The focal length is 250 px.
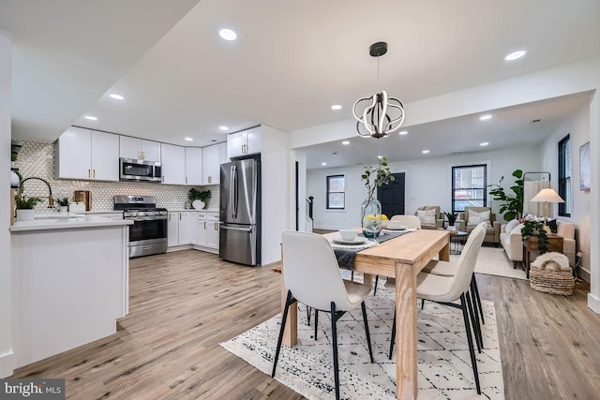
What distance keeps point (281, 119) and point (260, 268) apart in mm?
2489

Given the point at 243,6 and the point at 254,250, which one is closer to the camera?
the point at 243,6

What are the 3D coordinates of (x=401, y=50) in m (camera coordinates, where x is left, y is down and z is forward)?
(-0.90, -1.33, 2.23)

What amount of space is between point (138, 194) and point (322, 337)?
16.9 ft

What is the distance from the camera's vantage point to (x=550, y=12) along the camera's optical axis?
5.93 feet

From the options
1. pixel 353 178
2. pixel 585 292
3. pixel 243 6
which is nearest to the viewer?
pixel 243 6

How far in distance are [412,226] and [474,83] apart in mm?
1785

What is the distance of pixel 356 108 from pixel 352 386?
326 centimetres

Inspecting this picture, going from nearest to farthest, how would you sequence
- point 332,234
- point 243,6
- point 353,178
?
point 243,6 → point 332,234 → point 353,178

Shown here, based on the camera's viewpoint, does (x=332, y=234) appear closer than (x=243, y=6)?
No

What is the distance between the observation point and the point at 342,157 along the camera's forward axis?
7703 mm

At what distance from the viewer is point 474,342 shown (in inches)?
75.4

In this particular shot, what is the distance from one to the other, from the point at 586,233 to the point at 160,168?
7191 millimetres

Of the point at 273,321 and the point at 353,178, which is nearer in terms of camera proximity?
the point at 273,321

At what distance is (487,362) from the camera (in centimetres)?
169

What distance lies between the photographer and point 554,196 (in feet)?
11.8

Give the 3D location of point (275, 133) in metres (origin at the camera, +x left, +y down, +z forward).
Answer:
(0.45, -1.21, 4.59)

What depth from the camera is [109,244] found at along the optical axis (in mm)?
2049

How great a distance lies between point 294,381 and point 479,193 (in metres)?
7.64

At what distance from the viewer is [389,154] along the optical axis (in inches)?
286

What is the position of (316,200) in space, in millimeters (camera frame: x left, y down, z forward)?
(-693, 40, 10633)

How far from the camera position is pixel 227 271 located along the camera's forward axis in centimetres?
402

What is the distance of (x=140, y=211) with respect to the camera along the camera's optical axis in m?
4.92
